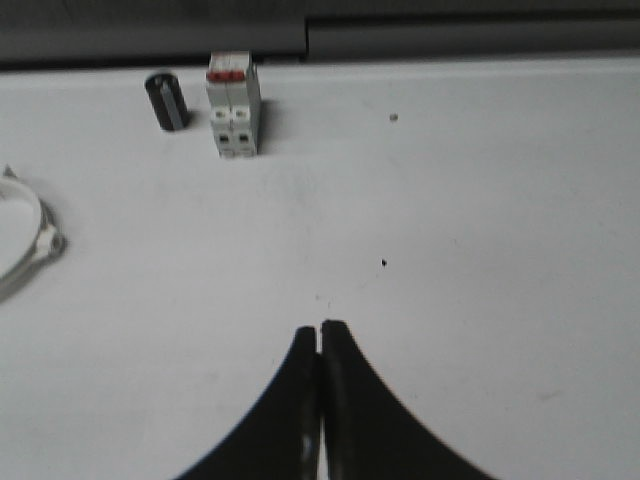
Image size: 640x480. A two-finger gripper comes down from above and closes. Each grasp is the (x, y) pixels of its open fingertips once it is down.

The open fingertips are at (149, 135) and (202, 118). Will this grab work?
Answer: No

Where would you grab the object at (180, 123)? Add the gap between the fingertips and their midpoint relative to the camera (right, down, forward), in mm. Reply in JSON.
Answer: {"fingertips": [[143, 116], [196, 102]], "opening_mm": 51, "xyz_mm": [-141, -115, 477]}

